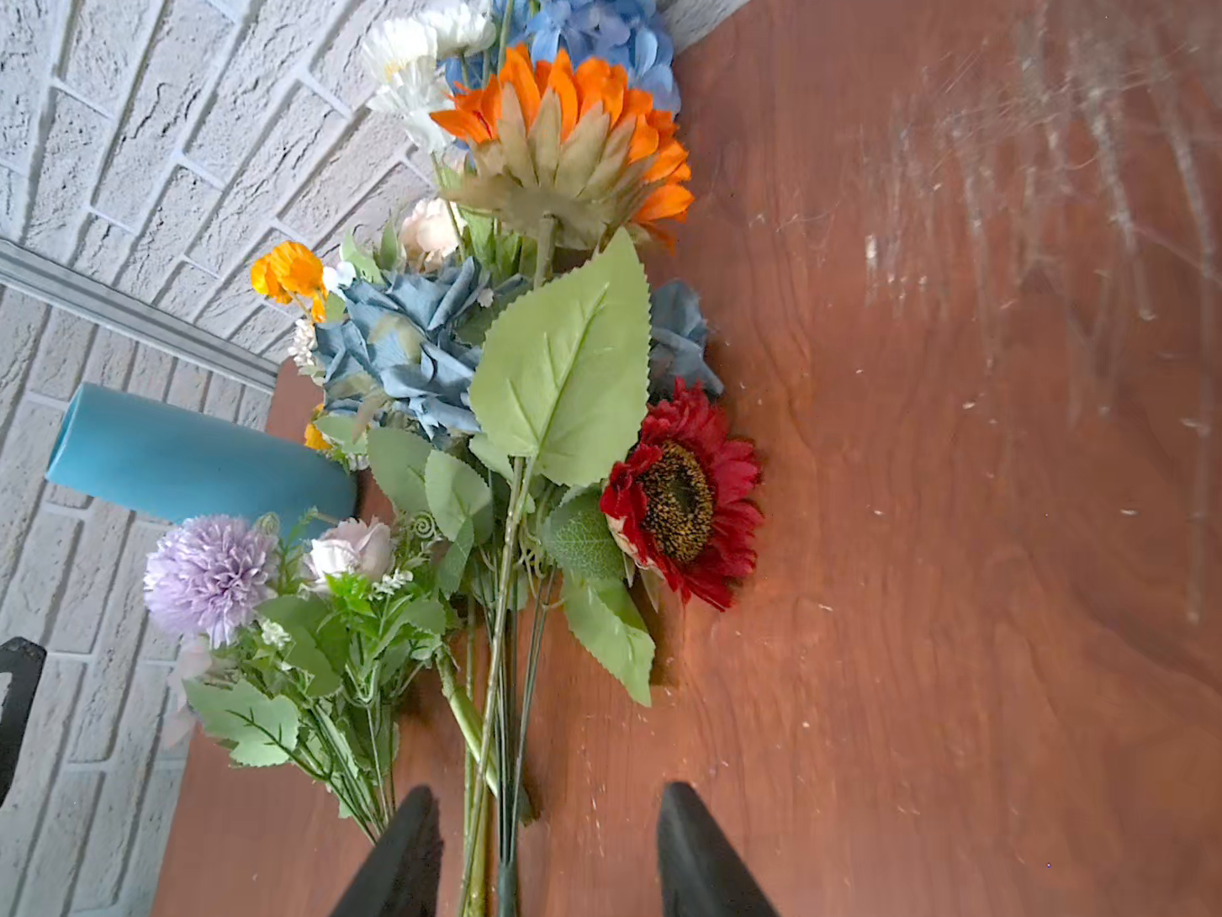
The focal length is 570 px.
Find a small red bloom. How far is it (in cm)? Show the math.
Position in the image: (684, 516)
Endpoints: (636, 447), (751, 543)
Span in the image = √((751 - 636)² + (543 - 447)²) = 150 px
Actual span ≈ 6.6 cm
Depth = focal length · actual span / span in the image = 570 · 6.6 / 150 = 25.1 cm
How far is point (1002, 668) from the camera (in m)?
0.18
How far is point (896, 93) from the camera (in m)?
0.25
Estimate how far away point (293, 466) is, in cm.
48.7
